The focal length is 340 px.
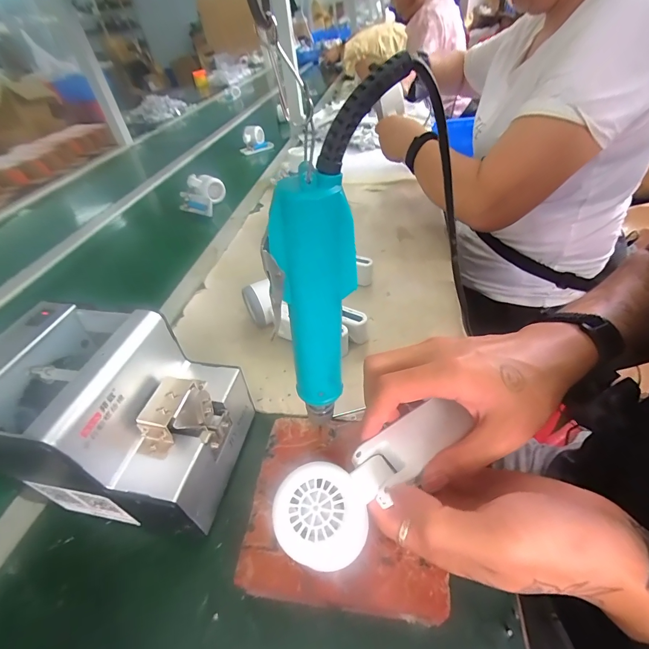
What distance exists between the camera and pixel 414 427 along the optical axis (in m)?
0.247

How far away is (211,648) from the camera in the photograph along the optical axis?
0.789 feet

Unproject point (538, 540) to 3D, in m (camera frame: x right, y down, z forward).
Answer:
(0.106, 0.107, 0.169)

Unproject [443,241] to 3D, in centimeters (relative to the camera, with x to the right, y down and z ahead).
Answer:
(20.4, -14.2, 58.7)

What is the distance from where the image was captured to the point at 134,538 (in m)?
0.299

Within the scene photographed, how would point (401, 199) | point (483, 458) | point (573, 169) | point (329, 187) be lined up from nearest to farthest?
point (329, 187) < point (483, 458) < point (573, 169) < point (401, 199)

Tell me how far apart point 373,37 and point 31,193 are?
1.743 metres

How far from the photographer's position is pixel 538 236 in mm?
594

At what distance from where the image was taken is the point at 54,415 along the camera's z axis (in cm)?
21.7

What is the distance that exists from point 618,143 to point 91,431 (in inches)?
26.46

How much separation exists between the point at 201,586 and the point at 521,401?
27.5 centimetres

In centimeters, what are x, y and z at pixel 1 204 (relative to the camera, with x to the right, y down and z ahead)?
(-95.9, -35.5, 101.9)

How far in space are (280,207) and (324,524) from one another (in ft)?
0.598

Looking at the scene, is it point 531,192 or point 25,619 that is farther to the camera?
point 531,192

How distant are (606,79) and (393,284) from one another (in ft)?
1.122

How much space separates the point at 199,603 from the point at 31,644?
119mm

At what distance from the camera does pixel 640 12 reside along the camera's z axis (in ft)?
1.275

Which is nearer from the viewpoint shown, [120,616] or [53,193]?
[120,616]

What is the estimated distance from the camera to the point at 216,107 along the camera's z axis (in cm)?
200.7

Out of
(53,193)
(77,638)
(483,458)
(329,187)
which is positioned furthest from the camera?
(53,193)

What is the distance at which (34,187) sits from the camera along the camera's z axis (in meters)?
1.096

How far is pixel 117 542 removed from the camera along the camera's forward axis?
297 mm

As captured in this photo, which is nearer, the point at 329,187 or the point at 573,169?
the point at 329,187
